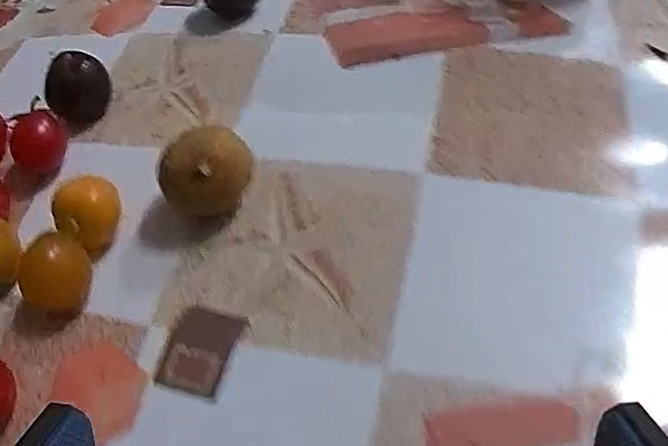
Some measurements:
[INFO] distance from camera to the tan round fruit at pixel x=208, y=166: 16 cm.
